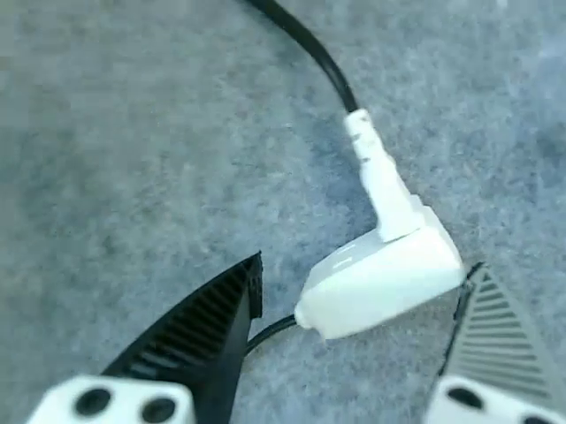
Operator: Which is closest to the camera between the white two-prong plug at (381, 283) and pixel (310, 189)?
Robot: white two-prong plug at (381, 283)
Operator: Which is closest to the camera between pixel (82, 224) and pixel (289, 177)?
Robot: pixel (289, 177)
Operator: Which is closest to the camera between pixel (49, 312) and pixel (531, 213)?
Robot: pixel (531, 213)
Operator: How far apart, point to point, are the white two-prong plug at (381, 283) and pixel (531, 213), in mm? Digits only.
Robot: 60
Operator: What's the range from the camera to pixel (396, 367), in mm? Digits only.
Robot: 157
